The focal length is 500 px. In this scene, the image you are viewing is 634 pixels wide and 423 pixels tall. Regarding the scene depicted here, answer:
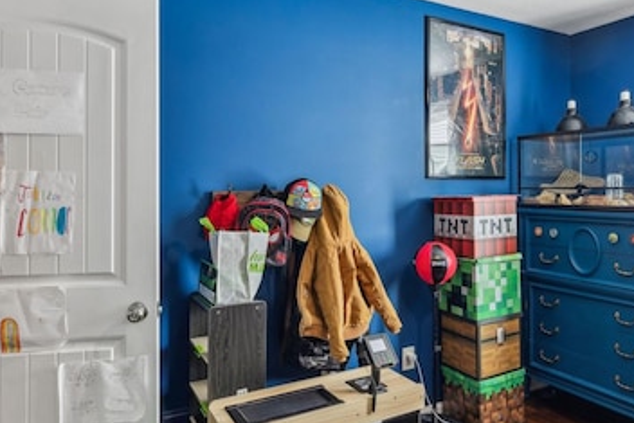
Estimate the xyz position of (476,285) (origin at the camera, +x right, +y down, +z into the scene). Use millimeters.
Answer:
(828, 379, 2507)

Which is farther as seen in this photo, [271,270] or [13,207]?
[271,270]

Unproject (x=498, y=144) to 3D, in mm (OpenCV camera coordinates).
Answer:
(1145, -419, 3030)

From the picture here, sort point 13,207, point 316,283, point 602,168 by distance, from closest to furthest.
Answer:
point 13,207, point 316,283, point 602,168

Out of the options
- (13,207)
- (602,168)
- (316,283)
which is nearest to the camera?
(13,207)

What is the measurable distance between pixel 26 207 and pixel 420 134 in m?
1.90

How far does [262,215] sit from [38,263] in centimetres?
82

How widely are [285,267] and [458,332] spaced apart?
3.36ft

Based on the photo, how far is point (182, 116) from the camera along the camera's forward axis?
225 centimetres

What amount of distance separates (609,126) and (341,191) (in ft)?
4.78

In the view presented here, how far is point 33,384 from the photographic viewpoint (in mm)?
1757

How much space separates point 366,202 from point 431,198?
16.7 inches

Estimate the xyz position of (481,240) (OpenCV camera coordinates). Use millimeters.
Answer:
(877, 151, 2563)

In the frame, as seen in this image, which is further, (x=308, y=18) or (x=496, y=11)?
(x=496, y=11)

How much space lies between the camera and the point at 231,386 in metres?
1.96

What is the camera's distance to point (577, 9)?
287 centimetres

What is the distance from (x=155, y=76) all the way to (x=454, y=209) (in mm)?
1614

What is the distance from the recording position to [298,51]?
2460mm

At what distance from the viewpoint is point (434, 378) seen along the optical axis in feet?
9.25

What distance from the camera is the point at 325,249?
221 cm

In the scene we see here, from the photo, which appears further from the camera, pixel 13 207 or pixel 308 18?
pixel 308 18

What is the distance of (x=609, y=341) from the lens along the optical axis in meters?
2.46

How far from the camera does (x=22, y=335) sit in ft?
5.69
